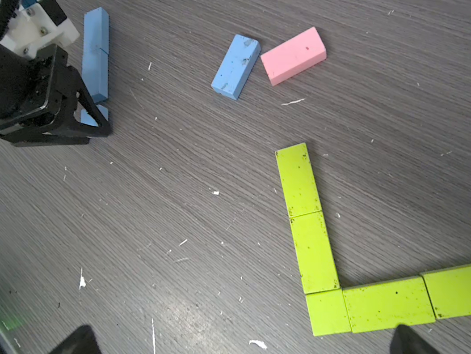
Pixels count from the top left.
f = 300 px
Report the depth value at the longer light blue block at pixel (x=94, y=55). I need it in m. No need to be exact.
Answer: Roughly 0.38 meters.
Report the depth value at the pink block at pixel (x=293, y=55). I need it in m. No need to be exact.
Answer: Roughly 0.30 meters.
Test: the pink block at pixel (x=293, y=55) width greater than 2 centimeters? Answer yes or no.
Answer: Yes.
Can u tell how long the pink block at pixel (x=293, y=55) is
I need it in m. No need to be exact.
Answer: Roughly 0.06 meters.
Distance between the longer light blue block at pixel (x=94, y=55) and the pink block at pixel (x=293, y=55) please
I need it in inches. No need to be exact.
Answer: Roughly 10 inches.
